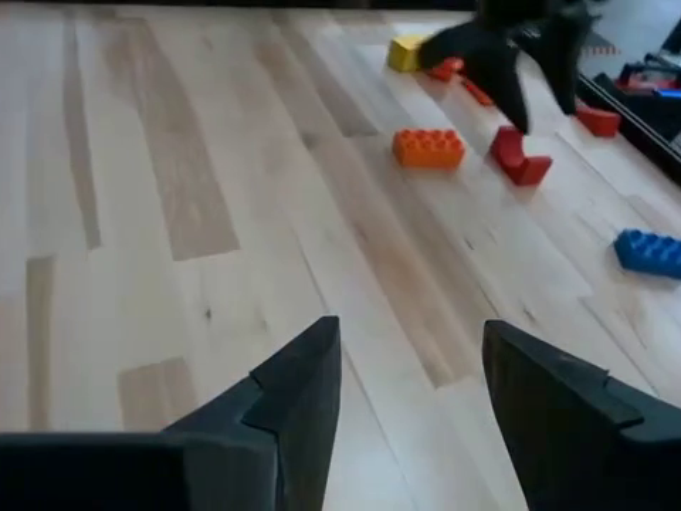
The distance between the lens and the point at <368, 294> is 335 millimeters.
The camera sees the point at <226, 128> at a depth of 437 millimeters.
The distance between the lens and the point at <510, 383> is 86 millimeters.
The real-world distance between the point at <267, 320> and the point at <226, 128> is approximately 213 millimeters.
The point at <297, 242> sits 357 millimeters from the camera.
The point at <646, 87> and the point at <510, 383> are 2274 millimeters apart.
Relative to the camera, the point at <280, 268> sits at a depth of 339 millimeters.
